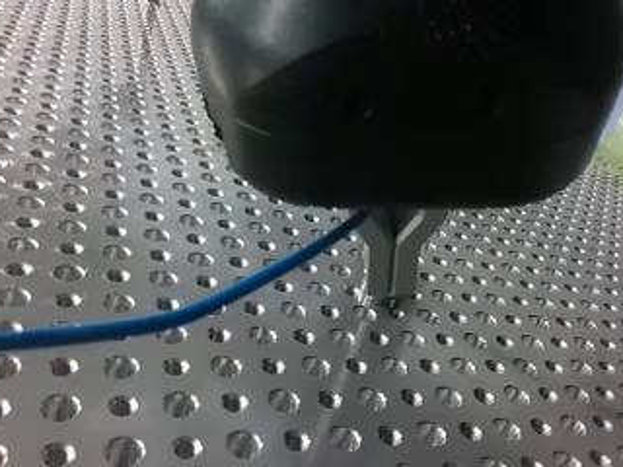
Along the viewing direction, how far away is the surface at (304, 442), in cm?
15.6 cm.

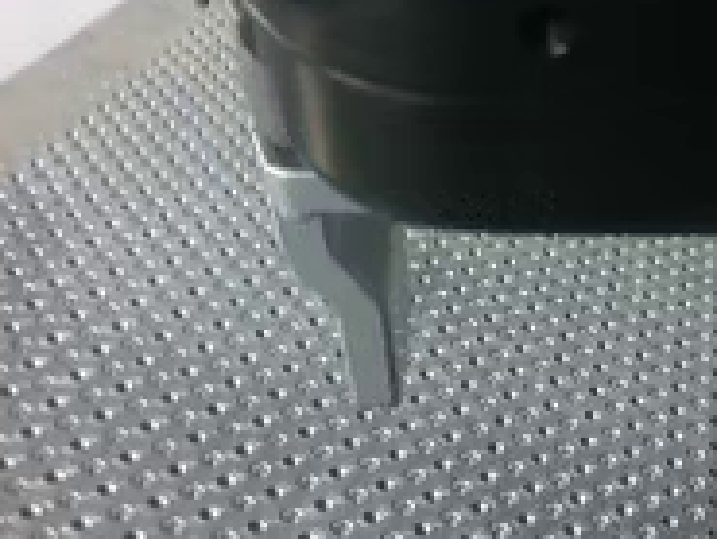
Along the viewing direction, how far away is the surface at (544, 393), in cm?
54.9 cm.

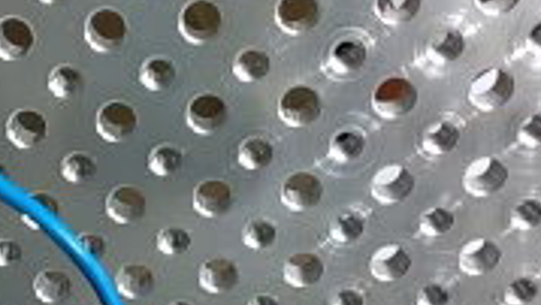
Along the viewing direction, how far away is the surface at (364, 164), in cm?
21.0 cm.

